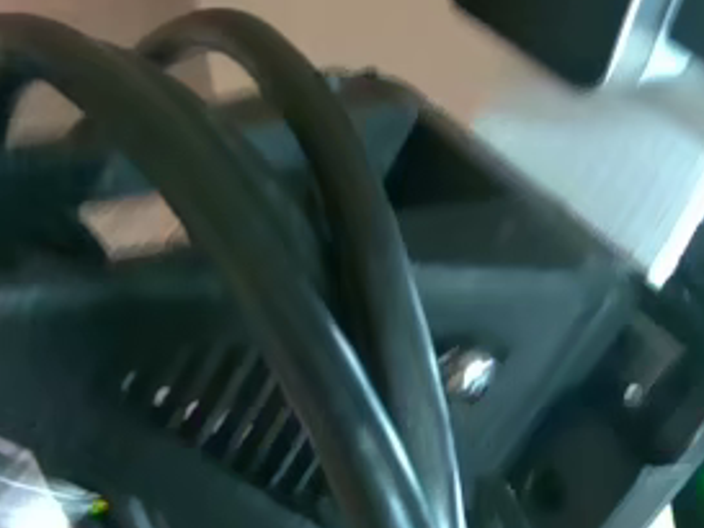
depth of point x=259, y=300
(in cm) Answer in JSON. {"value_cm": 6}
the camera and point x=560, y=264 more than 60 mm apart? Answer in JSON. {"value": true}
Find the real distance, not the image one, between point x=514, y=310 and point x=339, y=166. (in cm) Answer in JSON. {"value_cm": 5}
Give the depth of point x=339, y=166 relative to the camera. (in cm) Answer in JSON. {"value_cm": 7}
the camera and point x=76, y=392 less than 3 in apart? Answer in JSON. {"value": false}
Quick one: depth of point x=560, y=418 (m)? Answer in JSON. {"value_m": 0.14}
